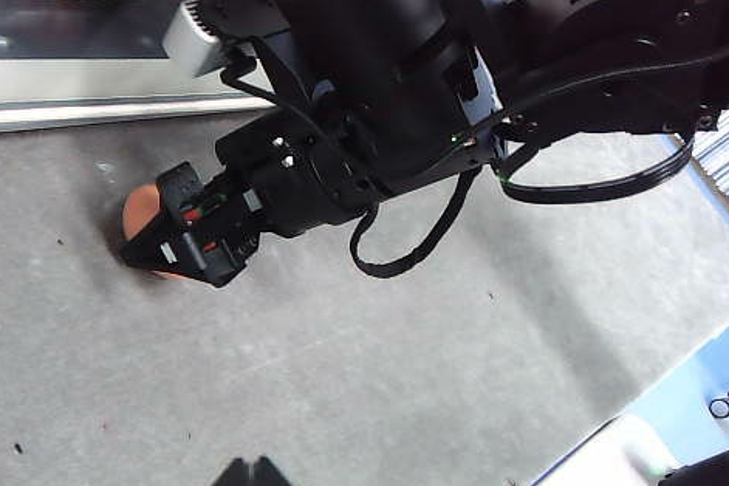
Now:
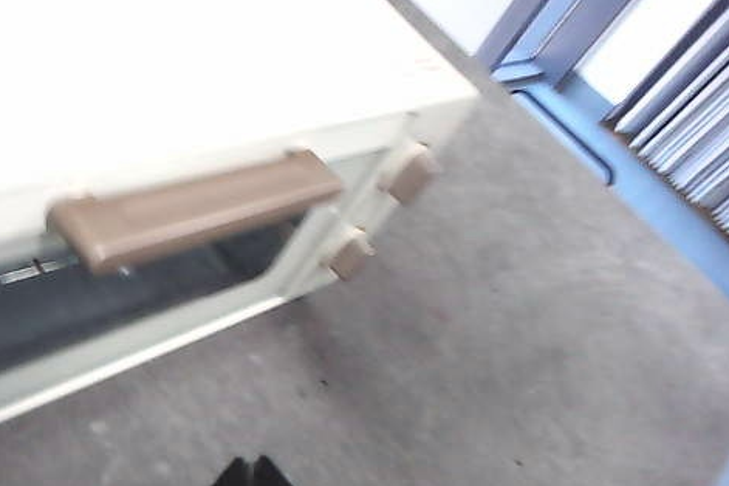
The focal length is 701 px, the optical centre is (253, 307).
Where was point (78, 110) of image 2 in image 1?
out of view
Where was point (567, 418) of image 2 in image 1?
[543, 274]
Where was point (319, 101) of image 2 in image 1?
out of view
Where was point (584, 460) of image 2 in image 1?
[551, 310]
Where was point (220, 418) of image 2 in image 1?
hidden
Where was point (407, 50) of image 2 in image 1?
out of view
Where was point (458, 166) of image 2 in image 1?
hidden
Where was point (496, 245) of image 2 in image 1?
hidden
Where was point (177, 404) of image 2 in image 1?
hidden
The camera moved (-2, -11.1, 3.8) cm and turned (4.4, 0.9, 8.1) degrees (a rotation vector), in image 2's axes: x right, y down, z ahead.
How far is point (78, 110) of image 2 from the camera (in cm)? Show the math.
In image 1: out of view, so can't triangulate
Estimated depth ≈ 25.3 cm
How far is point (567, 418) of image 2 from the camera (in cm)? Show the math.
In image 1: (543, 274)
Lens distortion: small
With the camera's turn undone = (543, 274) rotated by (-4.4, -0.9, -8.1) degrees = (526, 288)
Shift in y = 288 - 418 = -130 px
Pixels from centre = 288 - 307 = -19 px
Depth = (focal length · move down - pixels from centre · move ahead) / shift = (701 · (-11.1) - (-19) · 3.8) / (-130) = (-7781.1 - (-72.2)) / (-130) = -7708.9 / (-130) = 59.3 cm
